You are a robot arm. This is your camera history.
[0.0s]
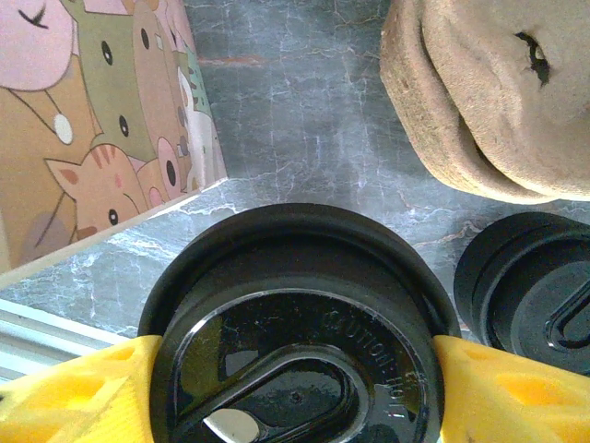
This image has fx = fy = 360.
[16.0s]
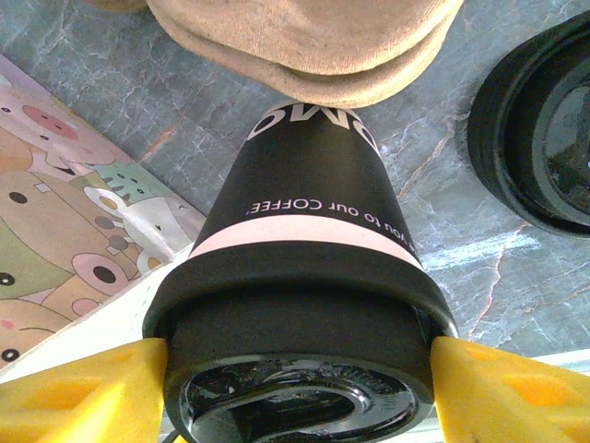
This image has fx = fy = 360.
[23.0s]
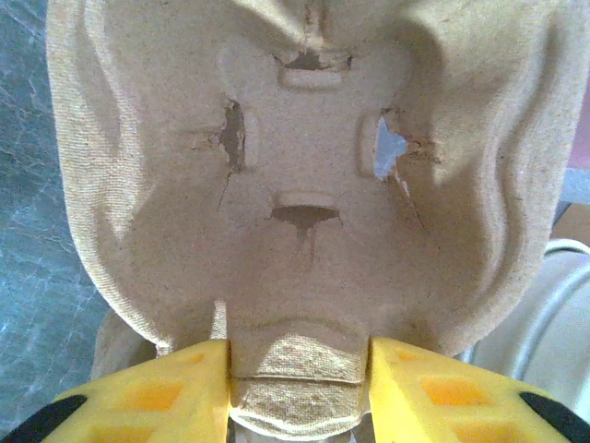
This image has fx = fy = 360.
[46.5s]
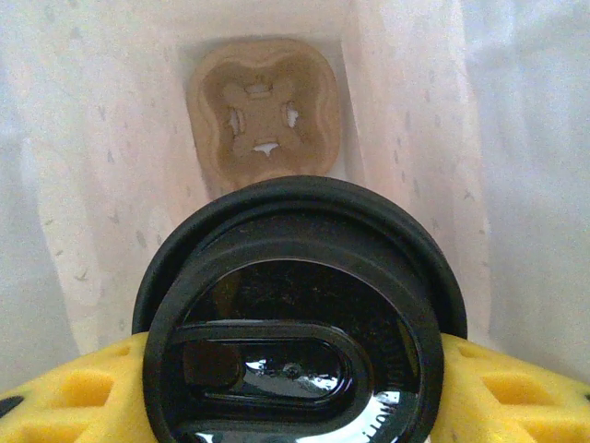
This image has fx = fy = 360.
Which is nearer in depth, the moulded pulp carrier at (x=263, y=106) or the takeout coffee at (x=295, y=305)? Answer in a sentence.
Looking at the moulded pulp carrier at (x=263, y=106) and the takeout coffee at (x=295, y=305), what sits nearer the lens is the takeout coffee.
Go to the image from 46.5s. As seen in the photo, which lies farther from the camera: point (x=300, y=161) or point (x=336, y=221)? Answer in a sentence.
Comparing point (x=300, y=161) with point (x=336, y=221), the object at greater depth is point (x=300, y=161).
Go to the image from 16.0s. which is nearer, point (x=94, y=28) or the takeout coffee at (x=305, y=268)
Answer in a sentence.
From the camera's viewpoint, the closer of point (x=94, y=28) and the takeout coffee at (x=305, y=268) is the takeout coffee at (x=305, y=268).
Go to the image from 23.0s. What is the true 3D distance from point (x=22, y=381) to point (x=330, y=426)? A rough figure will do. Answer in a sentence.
distance from point (x=22, y=381) to point (x=330, y=426) is roughly 7in
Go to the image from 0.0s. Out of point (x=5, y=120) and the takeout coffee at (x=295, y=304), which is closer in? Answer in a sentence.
Of point (x=5, y=120) and the takeout coffee at (x=295, y=304), the shallower in depth is point (x=5, y=120).
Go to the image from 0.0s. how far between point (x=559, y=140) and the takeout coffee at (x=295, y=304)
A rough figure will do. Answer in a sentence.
In the real scene, point (x=559, y=140) and the takeout coffee at (x=295, y=304) are separated by 5in, point to point.
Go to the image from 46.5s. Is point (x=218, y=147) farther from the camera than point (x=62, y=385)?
yep
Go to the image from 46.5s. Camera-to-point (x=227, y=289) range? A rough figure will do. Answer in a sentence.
Measured from the camera, point (x=227, y=289) is 3in away.
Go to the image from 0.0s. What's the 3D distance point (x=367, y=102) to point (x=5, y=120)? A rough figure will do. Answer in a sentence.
From point (x=367, y=102) to point (x=5, y=120) it is 7in.
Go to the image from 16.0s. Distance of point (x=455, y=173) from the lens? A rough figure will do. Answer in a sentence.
The camera's distance to point (x=455, y=173) comes out to 7in.
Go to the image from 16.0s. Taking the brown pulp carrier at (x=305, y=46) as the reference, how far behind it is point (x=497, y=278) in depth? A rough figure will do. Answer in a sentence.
Relative to the brown pulp carrier at (x=305, y=46), point (x=497, y=278) is further back by 4in.
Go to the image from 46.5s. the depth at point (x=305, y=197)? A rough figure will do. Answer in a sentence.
Point (x=305, y=197) appears at a camera distance of 3in.
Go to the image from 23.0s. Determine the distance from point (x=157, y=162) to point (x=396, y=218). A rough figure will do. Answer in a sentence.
The Euclidean distance from point (x=157, y=162) to point (x=396, y=218) measures 3in.
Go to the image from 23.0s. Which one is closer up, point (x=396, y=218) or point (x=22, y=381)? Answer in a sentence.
Looking at point (x=396, y=218) and point (x=22, y=381), the camera sits closer to point (x=396, y=218).
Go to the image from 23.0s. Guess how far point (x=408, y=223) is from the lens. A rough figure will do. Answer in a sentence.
Point (x=408, y=223) appears at a camera distance of 4in.
